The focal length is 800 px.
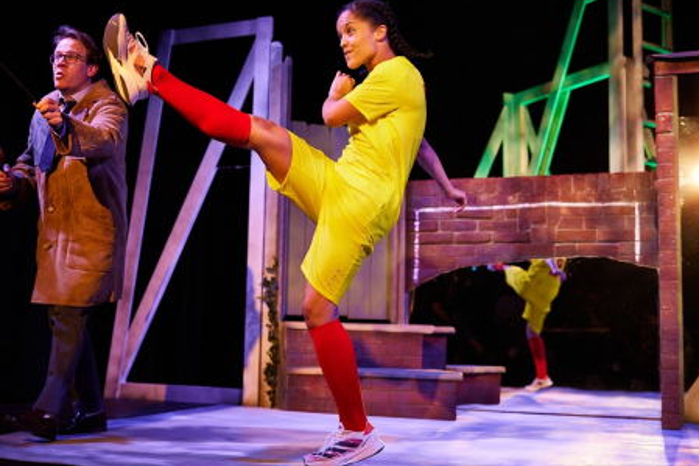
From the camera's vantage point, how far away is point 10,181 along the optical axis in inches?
142

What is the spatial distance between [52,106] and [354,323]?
3.13 m

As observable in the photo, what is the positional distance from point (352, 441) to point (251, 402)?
8.77ft

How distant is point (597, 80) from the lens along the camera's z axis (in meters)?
7.62

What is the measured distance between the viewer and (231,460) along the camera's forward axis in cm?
309

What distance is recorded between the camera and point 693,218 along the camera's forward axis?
6747 millimetres

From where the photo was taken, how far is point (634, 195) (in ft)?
17.1

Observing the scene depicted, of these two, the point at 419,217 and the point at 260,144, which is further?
the point at 419,217

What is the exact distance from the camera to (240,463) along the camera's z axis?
3020 millimetres

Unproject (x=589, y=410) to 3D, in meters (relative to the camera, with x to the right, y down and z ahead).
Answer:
(1.66, 1.23, 5.67)

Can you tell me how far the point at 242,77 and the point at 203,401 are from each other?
2.41 metres

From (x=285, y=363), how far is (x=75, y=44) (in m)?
2.64

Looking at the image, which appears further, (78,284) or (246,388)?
(246,388)

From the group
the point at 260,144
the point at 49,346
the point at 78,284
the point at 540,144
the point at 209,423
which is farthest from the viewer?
the point at 540,144

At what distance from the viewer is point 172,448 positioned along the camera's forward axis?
339cm

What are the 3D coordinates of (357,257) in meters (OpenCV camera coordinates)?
(0.03, 0.10, 3.09)

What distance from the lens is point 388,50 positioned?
3315mm

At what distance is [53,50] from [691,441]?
12.2 ft

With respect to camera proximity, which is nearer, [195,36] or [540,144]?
[195,36]

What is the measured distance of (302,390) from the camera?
17.6 feet

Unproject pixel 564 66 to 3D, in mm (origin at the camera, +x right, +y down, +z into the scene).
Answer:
(2085, -1619, 7833)

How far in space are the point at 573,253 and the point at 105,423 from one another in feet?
10.2

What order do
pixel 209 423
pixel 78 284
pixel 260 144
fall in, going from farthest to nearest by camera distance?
1. pixel 209 423
2. pixel 78 284
3. pixel 260 144
